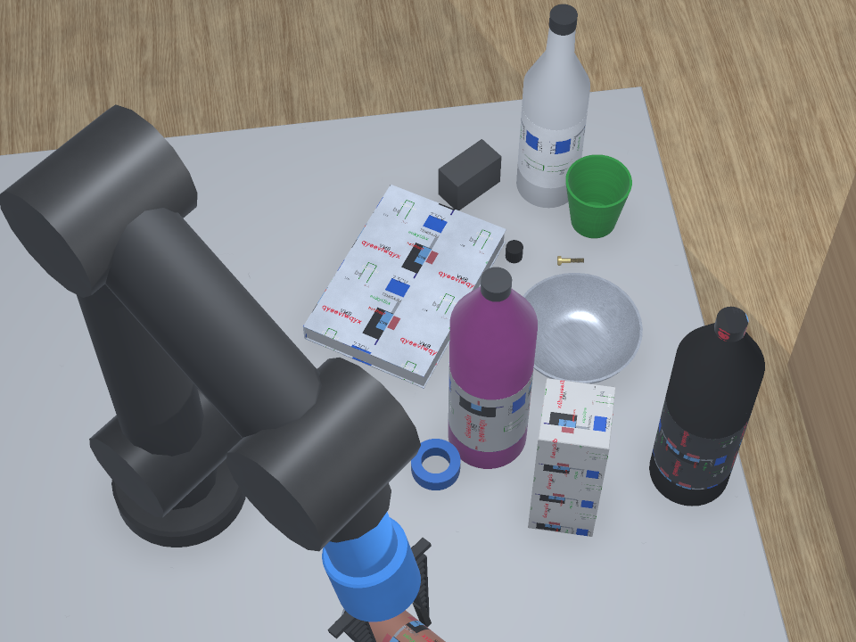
How much distance separates the camera from the bottle @ (x=706, y=409), in m? Round it. Just the number.
=> 1.6
The point at (x=366, y=109) or the bowl @ (x=583, y=327): which one is nearer the camera?
=> bowl @ (x=583, y=327)
I want to know how far the point at (x=371, y=408) is from the camera. (Unit: m) Round it. Just the number.
=> 1.3
Camera-to-point at (x=388, y=316) range, in m? Round it. Just the number.
=> 1.9
Tell me the distance from the camera to the point at (x=542, y=185). (Unit: m) Round it. Just the number.
=> 2.0
Not the pixel distance, the real one: how far is the bowl @ (x=583, y=327) from the point at (x=388, y=316), in m? Round it. Just the number.
=> 0.2
How much distance separates the camera from the point at (x=105, y=407), in m? Round it. Just the number.
=> 1.9
